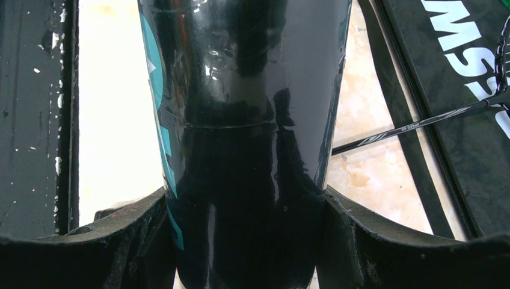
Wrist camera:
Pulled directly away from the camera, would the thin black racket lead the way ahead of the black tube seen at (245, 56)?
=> yes
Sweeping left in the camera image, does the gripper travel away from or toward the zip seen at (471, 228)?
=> away from
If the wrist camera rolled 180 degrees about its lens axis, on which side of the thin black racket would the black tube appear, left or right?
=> right
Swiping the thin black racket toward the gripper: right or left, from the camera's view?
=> left
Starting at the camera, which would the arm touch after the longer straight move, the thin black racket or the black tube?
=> the thin black racket
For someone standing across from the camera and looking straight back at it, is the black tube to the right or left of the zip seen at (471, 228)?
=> right
